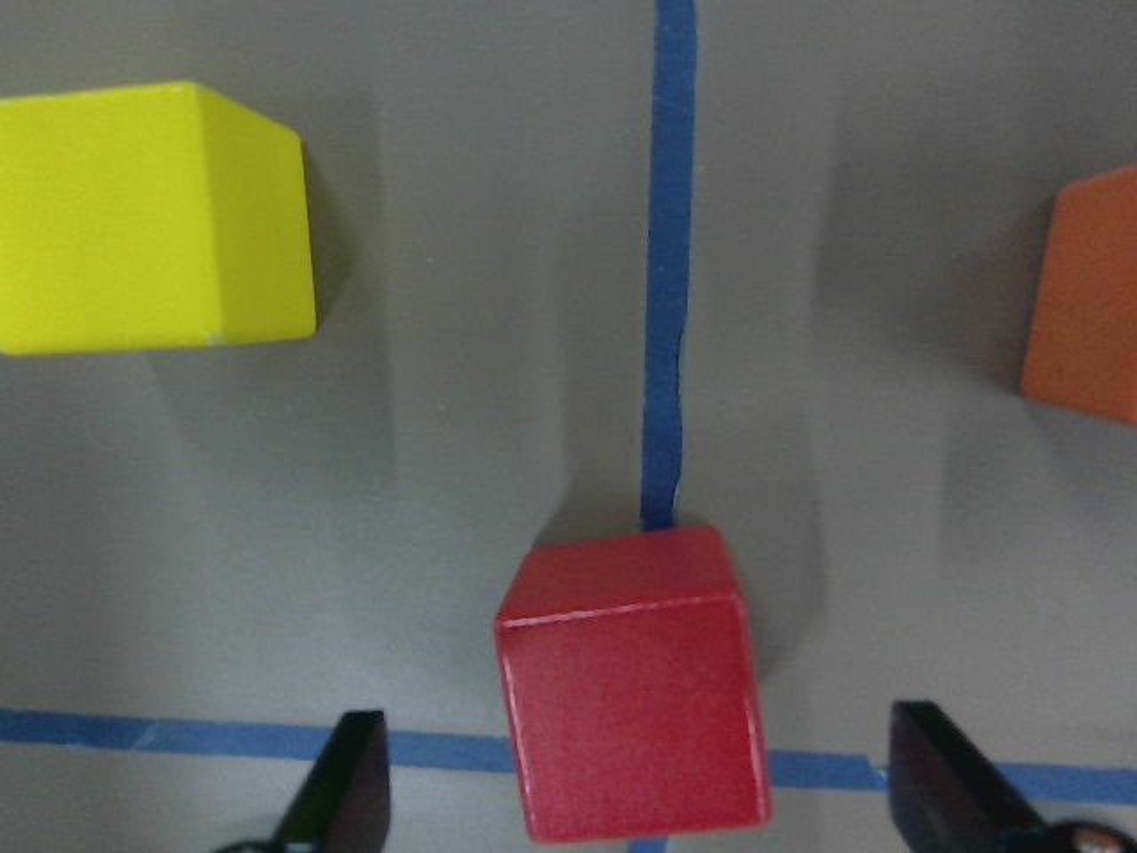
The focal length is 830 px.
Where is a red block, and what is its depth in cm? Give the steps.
Position in the image: (626, 661)
Edge pixels: (507, 705), (751, 671)
Apparent size = √((751 − 507)² + (705 − 671)²) = 246 px
Physical size ≈ 4.8 cm
Distance from the camera = focal length × physical size / apparent size = 830 × 4.8 / 246 = 16.2 cm
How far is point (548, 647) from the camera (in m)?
0.161
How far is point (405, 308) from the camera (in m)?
0.203
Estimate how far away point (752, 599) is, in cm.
20.6
